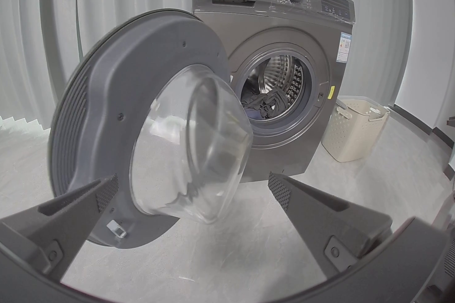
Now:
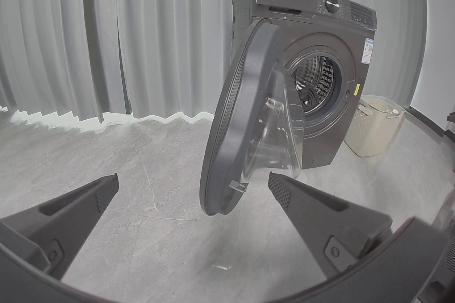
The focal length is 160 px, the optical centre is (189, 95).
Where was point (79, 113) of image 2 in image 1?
[42, 120]
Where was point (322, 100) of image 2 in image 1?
[291, 105]
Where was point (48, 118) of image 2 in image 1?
[20, 123]
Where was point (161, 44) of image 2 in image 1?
hidden
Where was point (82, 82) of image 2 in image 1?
[44, 88]
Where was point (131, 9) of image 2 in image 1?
[90, 10]
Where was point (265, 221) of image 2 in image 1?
[222, 239]
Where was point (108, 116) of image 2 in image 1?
hidden
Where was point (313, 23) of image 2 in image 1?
[271, 16]
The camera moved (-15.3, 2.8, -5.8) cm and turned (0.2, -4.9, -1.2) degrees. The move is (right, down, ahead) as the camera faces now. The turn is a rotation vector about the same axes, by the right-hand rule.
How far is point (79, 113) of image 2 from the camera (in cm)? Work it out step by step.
In image 1: (42, 120)
Lens distortion: too large to triangulate
Estimated depth ≈ 104.4 cm
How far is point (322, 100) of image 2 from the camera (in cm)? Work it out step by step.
In image 1: (291, 105)
Lens distortion: too large to triangulate
Estimated depth ≈ 63.3 cm
